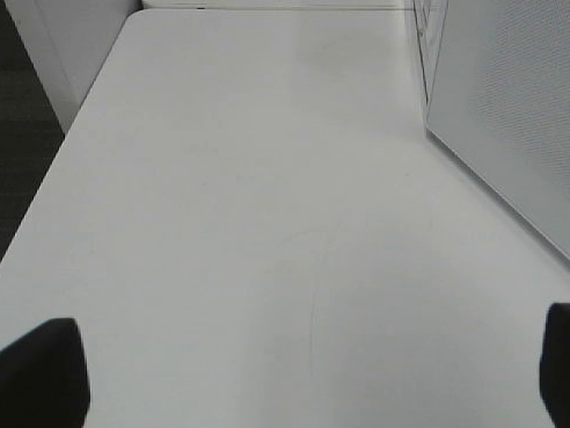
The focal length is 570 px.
the white table seen at column 289, row 236 depth value (inches) = 18.3
depth at pixel column 414, row 159 (inches) = 20.3
point-to-point distance pixel column 11, row 393–the white table seen at column 289, row 236 (inches) = 14.7
range to pixel column 11, row 393 (inches) = 3.8
depth to pixel column 294, row 195 (inches) = 19.5
lens-to-pixel column 316, row 42 distance (inches) = 25.5
